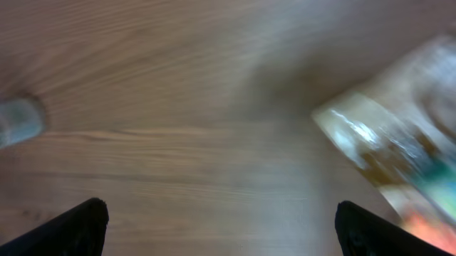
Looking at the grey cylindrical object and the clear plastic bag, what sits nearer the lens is the clear plastic bag.
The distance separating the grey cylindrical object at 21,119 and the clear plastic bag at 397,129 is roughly 46 cm.
